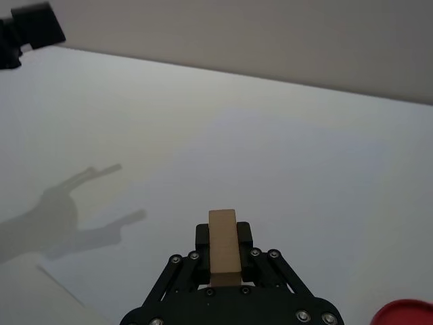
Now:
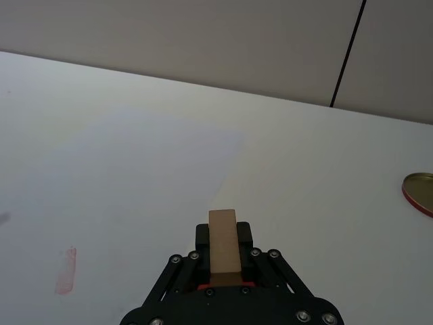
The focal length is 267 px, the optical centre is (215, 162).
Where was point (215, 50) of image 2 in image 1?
[336, 48]
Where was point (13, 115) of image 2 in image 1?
[130, 113]
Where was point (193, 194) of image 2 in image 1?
[331, 208]
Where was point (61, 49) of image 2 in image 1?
[166, 50]
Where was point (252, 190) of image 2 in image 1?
[403, 210]
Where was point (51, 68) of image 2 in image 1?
[157, 69]
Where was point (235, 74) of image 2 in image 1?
[356, 75]
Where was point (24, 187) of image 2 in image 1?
[150, 185]
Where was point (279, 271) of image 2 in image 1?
on the gripper
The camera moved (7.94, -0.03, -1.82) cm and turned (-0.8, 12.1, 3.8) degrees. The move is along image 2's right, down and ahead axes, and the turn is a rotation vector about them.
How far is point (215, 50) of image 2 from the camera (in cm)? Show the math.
In image 1: (336, 48)
Lens distortion: small
Corrected for the turn = (336, 48) rotated by (0.8, -12.1, -3.8) degrees = (266, 46)
Shift in x = 266 - 215 = 51 px
Pixels from centre = 266 - 215 = 51 px
Depth = (focal length * move right - pixels from centre * move ahead) / shift = (267 * 7.94 - 51 * (-1.82)) / 51 = (2119.98 - (-92.82)) / 51 = 2212.8 / 51 = 43.4 cm
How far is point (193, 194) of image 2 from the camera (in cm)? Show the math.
In image 1: (331, 208)
Lens distortion: small
Corrected for the turn = (331, 208) rotated by (0.8, -12.1, -3.8) degrees = (271, 196)
Shift in x = 271 - 193 = 78 px
Pixels from centre = 271 - 215 = 56 px
Depth = (focal length * move right - pixels from centre * move ahead) / shift = (267 * 7.94 - 56 * (-1.82)) / 78 = (2119.98 - (-101.92)) / 78 = 2221.9 / 78 = 28.5 cm
